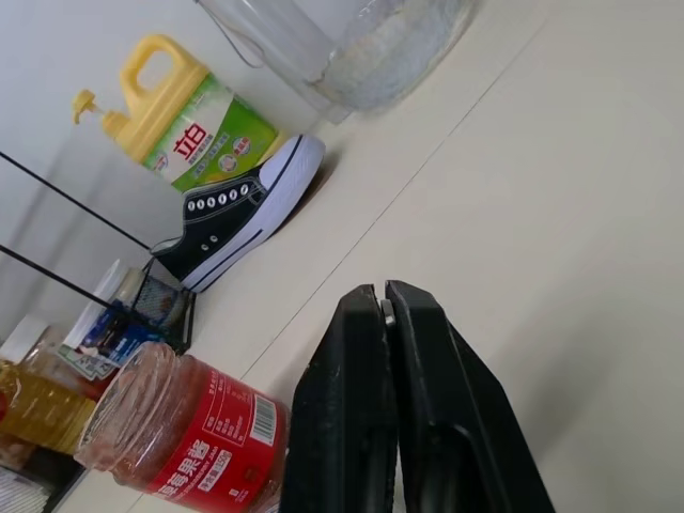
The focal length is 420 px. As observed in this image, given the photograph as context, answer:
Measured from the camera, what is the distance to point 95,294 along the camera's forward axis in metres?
0.509

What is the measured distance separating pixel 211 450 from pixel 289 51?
0.421m

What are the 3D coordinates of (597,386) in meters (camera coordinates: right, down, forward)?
(0.071, 0.035, 0.114)

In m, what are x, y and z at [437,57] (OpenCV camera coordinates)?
(0.089, -0.178, 0.371)

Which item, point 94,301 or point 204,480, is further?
point 94,301

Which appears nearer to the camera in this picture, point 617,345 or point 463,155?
point 617,345

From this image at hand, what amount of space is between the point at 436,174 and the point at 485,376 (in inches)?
8.11

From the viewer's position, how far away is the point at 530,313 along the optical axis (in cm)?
14.5

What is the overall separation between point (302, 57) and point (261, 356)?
1.121ft

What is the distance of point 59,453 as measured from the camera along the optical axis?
487mm

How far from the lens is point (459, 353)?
0.236 ft

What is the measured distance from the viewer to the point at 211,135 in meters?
0.504

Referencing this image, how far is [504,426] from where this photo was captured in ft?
0.201

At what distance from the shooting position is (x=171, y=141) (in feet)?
1.641

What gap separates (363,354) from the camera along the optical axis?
2.76 inches

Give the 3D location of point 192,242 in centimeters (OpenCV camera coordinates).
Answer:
(-16.8, -1.8, 49.1)

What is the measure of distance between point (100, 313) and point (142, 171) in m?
0.244

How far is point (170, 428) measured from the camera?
17.0 centimetres

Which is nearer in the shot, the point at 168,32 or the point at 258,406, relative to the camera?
the point at 258,406

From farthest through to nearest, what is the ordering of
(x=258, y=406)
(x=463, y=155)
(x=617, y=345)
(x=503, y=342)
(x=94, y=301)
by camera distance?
(x=94, y=301) → (x=463, y=155) → (x=258, y=406) → (x=503, y=342) → (x=617, y=345)

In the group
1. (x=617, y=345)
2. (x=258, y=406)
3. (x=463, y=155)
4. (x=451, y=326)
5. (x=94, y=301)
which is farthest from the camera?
(x=94, y=301)

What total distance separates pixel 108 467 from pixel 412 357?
0.503ft
